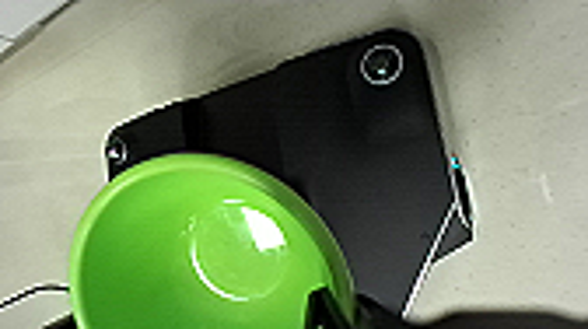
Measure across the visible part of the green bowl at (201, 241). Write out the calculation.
True size ≈ 12.0 cm
Endpoints: (75, 241), (330, 241)
Size in the image = 330 − 75 = 255 px
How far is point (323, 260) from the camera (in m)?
0.149
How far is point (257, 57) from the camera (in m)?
0.814
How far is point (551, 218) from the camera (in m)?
0.597
